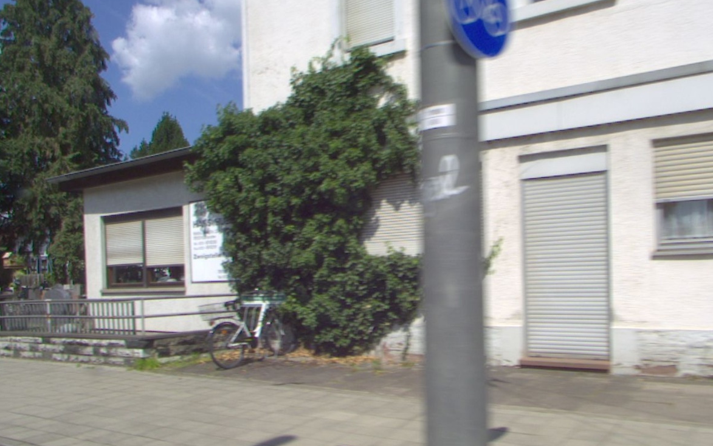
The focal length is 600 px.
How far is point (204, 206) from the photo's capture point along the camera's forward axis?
1146 centimetres

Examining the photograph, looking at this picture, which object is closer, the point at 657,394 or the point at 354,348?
the point at 657,394

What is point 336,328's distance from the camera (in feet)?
29.9

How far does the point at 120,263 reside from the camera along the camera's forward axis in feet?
42.7

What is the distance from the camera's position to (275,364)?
8926 mm

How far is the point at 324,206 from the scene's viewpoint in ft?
31.4

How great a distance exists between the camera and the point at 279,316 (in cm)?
972

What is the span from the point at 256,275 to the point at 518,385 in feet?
16.5

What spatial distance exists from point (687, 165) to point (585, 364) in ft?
8.41

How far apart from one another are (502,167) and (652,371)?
314 cm

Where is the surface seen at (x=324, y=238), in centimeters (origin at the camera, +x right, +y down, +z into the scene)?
(-48, 24, 927)

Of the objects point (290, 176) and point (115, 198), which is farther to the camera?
point (115, 198)

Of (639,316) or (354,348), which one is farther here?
(354,348)

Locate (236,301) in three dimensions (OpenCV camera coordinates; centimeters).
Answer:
(-176, 112, 888)

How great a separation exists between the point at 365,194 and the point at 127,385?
4.28m

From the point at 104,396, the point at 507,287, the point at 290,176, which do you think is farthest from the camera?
the point at 290,176

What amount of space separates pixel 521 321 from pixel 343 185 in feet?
10.9

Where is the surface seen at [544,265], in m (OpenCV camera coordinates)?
(2.51, 0.54, 7.76)

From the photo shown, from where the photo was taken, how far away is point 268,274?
10.2m

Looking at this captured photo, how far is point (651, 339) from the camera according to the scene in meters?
6.86

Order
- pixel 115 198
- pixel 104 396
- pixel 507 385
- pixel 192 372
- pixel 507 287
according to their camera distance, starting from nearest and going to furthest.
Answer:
1. pixel 507 385
2. pixel 104 396
3. pixel 507 287
4. pixel 192 372
5. pixel 115 198

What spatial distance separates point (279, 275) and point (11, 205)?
80.0ft

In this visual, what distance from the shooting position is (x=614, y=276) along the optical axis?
23.6ft
